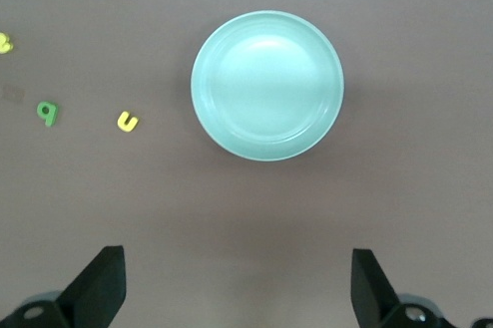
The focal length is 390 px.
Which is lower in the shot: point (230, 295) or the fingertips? point (230, 295)
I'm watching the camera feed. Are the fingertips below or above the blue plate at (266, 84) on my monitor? below
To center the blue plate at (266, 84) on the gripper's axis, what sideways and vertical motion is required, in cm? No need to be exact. right: 1 centimeter and up: 6 centimeters
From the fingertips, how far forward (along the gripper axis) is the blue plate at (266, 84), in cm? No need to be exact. 37 centimeters
